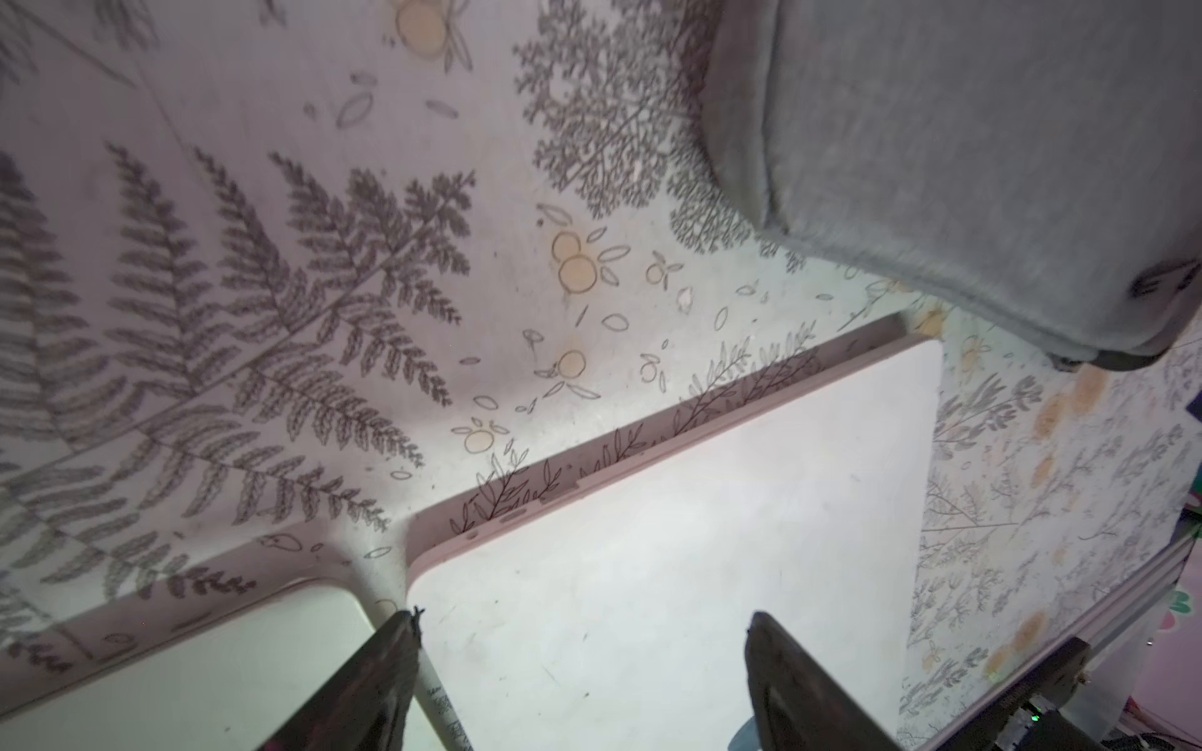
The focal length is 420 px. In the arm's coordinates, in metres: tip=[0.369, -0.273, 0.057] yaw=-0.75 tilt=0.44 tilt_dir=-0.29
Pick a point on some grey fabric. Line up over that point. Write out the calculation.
Grey fabric: at (966, 147)
Where the gripper would land: (548, 532)
Error right in the image ≈ 0.110 m
Error up in the image ≈ 0.099 m
Image right, in the arm's axes = (cos(yaw), sin(yaw)) = (cos(-0.75), sin(-0.75)) = (0.732, -0.682)
Image up, in the arm's axes = (-sin(yaw), cos(yaw)) = (0.682, 0.732)
Move = error right * image right + error up * image up = 0.110 * (0.732, -0.682) + 0.099 * (0.682, 0.732) = (0.148, -0.003) m
Goal = tip + move = (0.369, -0.273) + (0.148, -0.003) = (0.517, -0.276) m
Distance to move = sqrt(0.148^2 + (-0.003)^2) = 0.148 m
Already lined up (within 0.02 m)? 0.148 >= 0.02, so no
